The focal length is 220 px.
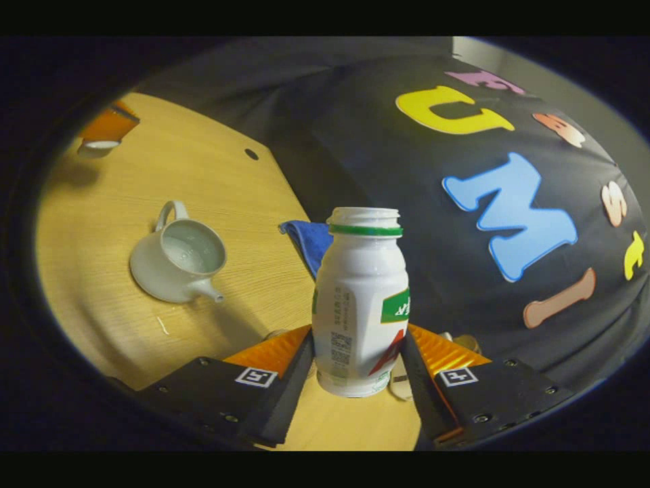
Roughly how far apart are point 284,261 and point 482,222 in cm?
43.3

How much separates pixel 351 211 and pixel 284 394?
9.5cm

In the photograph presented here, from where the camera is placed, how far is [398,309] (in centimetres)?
10.4

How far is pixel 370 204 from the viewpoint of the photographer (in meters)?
0.525

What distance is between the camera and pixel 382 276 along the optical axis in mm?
99

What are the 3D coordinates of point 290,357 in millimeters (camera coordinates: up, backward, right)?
(-62, -96, -19)

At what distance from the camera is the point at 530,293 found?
0.347 m

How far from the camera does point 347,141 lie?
0.562 meters

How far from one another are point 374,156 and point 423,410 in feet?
1.914

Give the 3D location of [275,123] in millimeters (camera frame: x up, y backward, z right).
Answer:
(449, -623, -173)

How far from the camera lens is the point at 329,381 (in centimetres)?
11.8

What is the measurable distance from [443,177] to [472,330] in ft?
1.381

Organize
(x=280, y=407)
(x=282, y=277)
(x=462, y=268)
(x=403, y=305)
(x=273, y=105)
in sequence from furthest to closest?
(x=273, y=105)
(x=462, y=268)
(x=282, y=277)
(x=403, y=305)
(x=280, y=407)

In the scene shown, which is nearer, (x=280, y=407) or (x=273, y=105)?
(x=280, y=407)

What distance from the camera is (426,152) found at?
475 millimetres

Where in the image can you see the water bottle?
(361, 297)

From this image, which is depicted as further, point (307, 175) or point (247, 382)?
point (307, 175)

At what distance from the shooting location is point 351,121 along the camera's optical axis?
0.559m
